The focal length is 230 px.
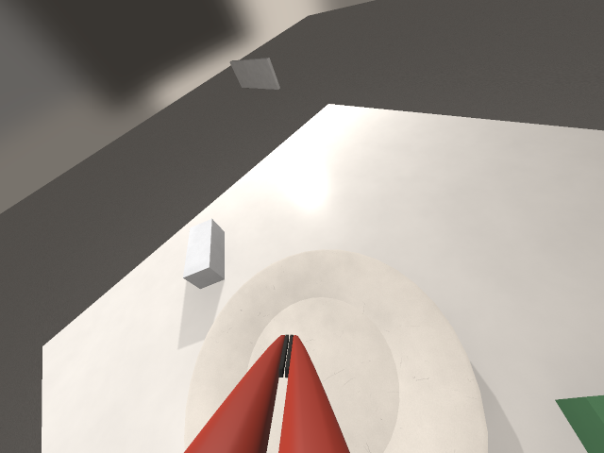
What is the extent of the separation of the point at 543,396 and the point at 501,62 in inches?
87.87

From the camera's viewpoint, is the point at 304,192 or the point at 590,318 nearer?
the point at 590,318

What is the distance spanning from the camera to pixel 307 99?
7.239ft

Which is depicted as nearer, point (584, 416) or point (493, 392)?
point (584, 416)

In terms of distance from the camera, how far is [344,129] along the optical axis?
0.482m

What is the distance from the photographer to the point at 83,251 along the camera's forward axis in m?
1.764

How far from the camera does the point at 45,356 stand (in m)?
0.352

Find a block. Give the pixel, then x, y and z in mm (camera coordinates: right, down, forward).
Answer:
(205, 255), at (-136, 41, 324)

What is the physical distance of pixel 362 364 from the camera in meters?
0.216

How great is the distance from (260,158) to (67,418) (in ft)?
5.607

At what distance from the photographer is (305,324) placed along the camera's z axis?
25.6cm

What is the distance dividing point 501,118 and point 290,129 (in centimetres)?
139.0

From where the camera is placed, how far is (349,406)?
20.1 cm

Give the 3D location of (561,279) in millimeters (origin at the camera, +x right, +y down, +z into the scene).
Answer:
(240, 49, 213)

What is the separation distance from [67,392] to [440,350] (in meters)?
0.452

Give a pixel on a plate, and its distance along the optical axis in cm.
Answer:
[355,352], 22.4 cm

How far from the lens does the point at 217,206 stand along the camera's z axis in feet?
1.493

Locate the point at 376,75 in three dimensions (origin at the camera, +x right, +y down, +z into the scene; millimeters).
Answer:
(663, -1348, 2058)
